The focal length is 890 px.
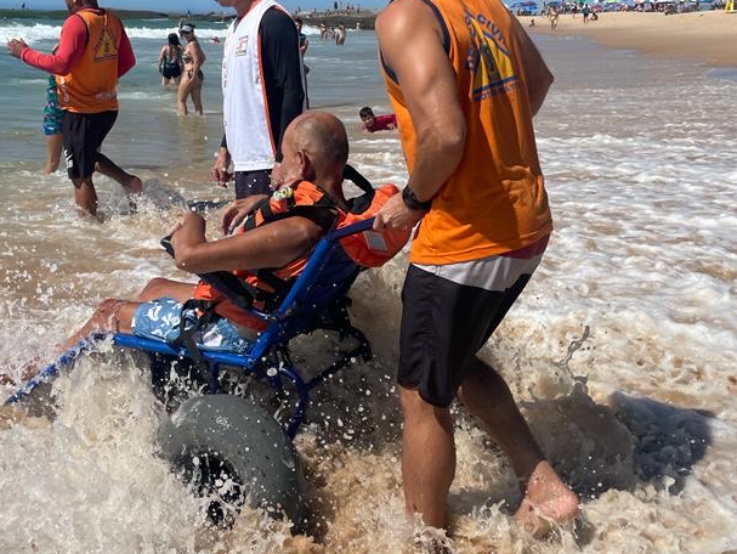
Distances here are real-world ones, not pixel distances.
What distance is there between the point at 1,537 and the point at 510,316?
3.12 m

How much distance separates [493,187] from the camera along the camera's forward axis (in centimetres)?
250

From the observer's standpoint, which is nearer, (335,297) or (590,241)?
(335,297)

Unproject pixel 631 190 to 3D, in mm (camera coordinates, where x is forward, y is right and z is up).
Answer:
(8394, 2416, 807)

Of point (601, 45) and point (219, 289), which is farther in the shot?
point (601, 45)

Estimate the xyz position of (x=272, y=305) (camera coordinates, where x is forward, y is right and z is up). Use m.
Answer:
(3.15, -0.34, -0.10)

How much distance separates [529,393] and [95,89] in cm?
453

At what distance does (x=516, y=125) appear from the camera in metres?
2.53

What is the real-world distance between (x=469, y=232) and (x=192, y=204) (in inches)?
234

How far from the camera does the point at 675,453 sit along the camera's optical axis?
370 cm

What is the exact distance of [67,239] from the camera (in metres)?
6.73

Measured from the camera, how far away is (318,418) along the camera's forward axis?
3.51m

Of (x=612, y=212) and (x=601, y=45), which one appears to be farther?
(x=601, y=45)

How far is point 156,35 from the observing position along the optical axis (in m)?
53.9

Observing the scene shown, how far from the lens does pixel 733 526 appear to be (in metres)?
3.19

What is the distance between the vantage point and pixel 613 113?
14727mm

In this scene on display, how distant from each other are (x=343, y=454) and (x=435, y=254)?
117 centimetres

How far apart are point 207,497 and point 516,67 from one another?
165cm

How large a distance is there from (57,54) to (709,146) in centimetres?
782

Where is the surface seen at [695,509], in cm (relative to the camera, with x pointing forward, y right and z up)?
(330, 115, -82)

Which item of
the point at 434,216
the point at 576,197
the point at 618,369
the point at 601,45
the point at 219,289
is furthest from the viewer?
the point at 601,45

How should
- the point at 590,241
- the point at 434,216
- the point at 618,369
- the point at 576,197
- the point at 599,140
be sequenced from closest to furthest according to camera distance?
the point at 434,216 < the point at 618,369 < the point at 590,241 < the point at 576,197 < the point at 599,140

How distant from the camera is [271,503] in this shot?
2.83m
